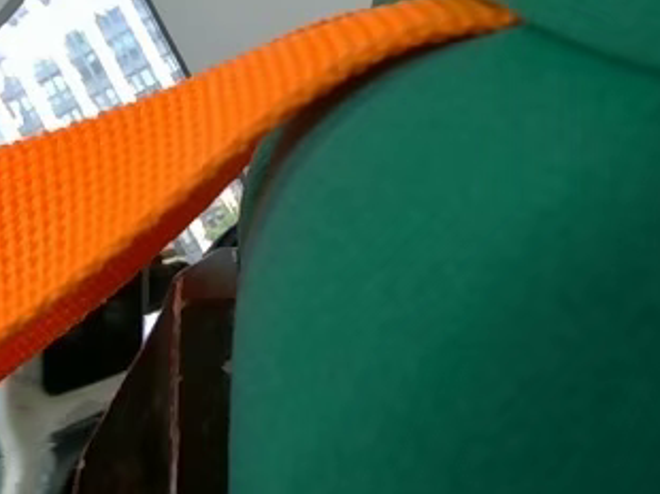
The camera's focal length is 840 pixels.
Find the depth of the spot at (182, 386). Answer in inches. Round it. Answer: 3 inches
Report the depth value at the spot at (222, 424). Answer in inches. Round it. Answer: 3 inches
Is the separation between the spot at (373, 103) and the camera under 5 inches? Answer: Yes
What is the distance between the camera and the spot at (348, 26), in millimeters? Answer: 61 millimeters
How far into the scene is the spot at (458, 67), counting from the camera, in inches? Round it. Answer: 2 inches
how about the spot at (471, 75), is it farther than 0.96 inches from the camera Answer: Yes
